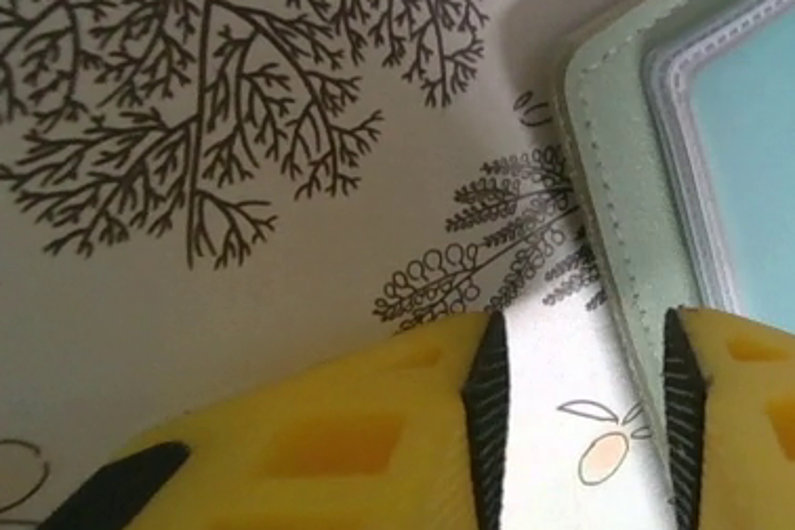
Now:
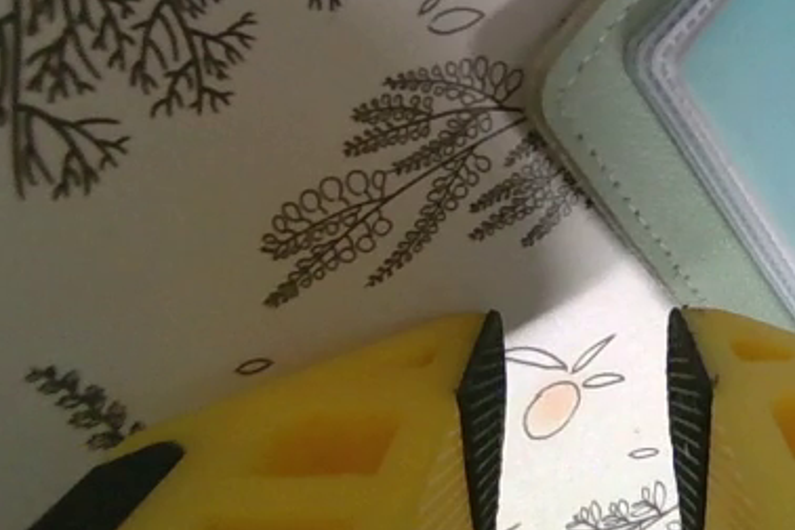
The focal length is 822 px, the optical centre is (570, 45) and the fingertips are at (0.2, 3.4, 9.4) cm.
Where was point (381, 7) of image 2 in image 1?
[483, 103]
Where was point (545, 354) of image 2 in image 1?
[600, 407]
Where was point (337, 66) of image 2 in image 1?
[444, 154]
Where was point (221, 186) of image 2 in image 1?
[345, 257]
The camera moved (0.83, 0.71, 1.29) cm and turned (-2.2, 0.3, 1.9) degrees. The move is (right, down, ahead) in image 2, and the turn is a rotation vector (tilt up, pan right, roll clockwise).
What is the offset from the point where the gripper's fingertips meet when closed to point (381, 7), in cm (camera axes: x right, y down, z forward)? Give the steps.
Match in image 1: (483, 103)
Lens distortion: small
With the camera's turn undone = (483, 103) rotated by (2.2, -0.3, -1.9) degrees = (480, 74)
Parallax in x = 480 - 381 = 99 px
Pixels from centre = 480 - 570 = -90 px
Depth = (focal length · move right - pixels from centre · move ahead) / parallax = (822 · 0.83 - (-90) · 1.29) / 99 = (682.26 - (-116.1)) / 99 = 798.36 / 99 = 8.1 cm
Right of the camera = (x - centre x) · depth / focal length = (381 - 570) · 8.1 / 822 = -1.9 cm
Down from the camera = (y - centre y) · depth / focal length = (7 - 45) · 8.1 / 822 = -0.4 cm
From the fingertips = (right, down, depth) - fingertips = (-1.9, -0.4, 8.1) - (0.2, 3.4, 9.4) = (-2.1, -3.8, -1.3) cm
Between the fingers? no
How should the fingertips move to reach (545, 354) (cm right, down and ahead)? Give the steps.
Match in image 1: (600, 407)
Lens distortion: small
With the camera's turn undone = (600, 407) rotated by (2.2, -0.3, -1.9) degrees = (607, 369)
Parallax in x = 607 - 545 = 62 px
Pixels from centre = 607 - 570 = 37 px
Depth = (focal length · move right - pixels from centre · move ahead) / parallax = (822 · 0.83 - 37 · 1.29) / 62 = (682.26 - 47.73) / 62 = 634.53 / 62 = 10.2 cm
Right of the camera = (x - centre x) · depth / focal length = (545 - 570) · 10.2 / 822 = -0.3 cm
Down from the camera = (y - centre y) · depth / focal length = (354 - 45) · 10.2 / 822 = 3.8 cm
From the fingertips = (right, down, depth) - fingertips = (-0.3, 3.8, 10.2) - (0.2, 3.4, 9.4) = (-0.5, 0.4, 0.8) cm
Between the fingers? maybe
